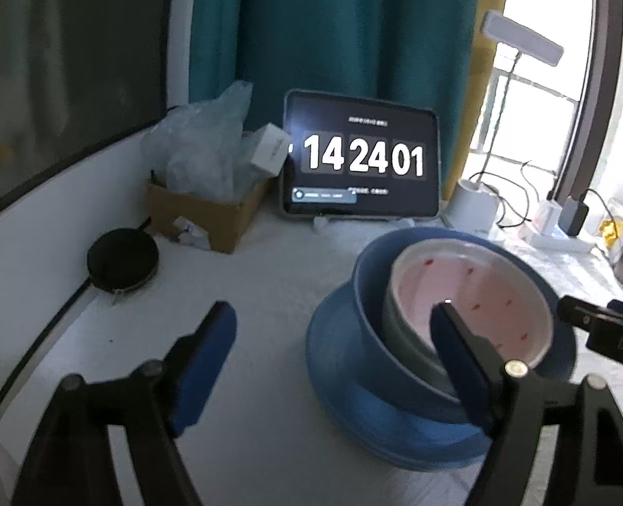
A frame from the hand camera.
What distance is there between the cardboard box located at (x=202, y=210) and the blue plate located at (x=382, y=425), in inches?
10.5in

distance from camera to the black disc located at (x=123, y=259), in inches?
10.8in

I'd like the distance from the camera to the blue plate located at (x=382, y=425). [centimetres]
17.4cm

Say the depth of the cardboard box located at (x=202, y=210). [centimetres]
31.3cm

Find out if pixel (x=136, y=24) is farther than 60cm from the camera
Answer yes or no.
no

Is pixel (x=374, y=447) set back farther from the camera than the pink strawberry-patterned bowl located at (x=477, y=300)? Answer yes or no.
no

